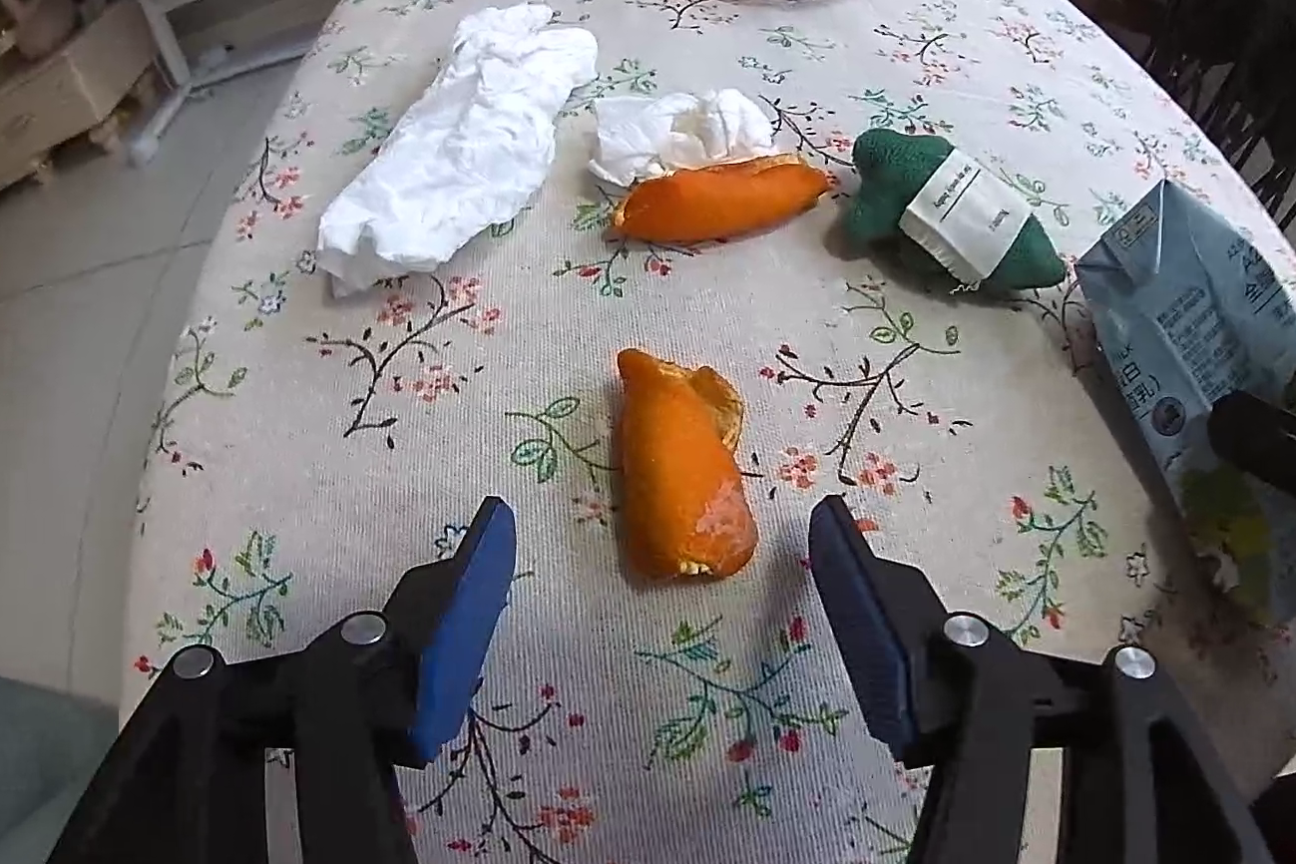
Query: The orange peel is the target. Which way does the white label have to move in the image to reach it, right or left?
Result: Left.
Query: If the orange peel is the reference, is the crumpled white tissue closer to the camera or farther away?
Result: Farther.
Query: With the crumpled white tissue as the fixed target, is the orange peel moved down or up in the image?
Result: Up.
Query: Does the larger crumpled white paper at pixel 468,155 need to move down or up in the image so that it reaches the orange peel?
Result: Down.
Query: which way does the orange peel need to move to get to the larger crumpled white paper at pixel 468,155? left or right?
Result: Left.
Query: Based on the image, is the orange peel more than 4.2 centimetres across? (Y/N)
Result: N.
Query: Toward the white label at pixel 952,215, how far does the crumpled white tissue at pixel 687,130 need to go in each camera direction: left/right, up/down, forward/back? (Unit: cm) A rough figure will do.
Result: 7 centimetres right, 3 centimetres down, 2 centimetres back.
